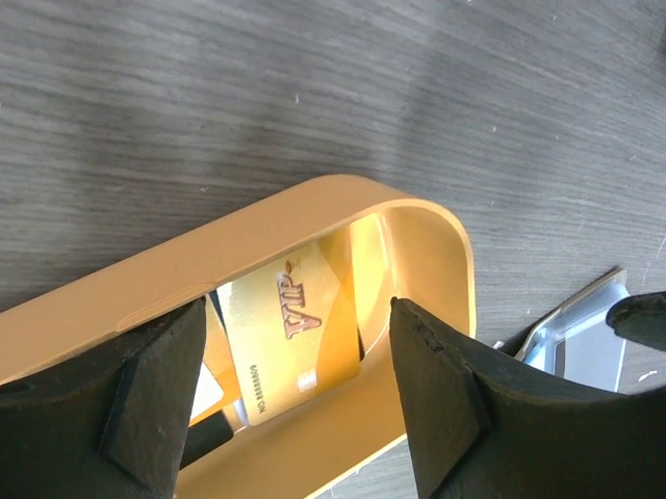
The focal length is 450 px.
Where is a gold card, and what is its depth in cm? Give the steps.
Position in the image: (288, 301)
Edge pixels: (230, 343), (355, 313)
Size in the image = sqrt((355 - 230)^2 + (343 - 313)^2) = 129 px
Actual size: about 5.1 cm
Distance from the camera = focal length * actual size / size in the image = 450 * 5.1 / 129 = 17.8 cm
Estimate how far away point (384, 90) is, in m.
0.16
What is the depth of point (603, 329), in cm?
27.6
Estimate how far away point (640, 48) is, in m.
0.22
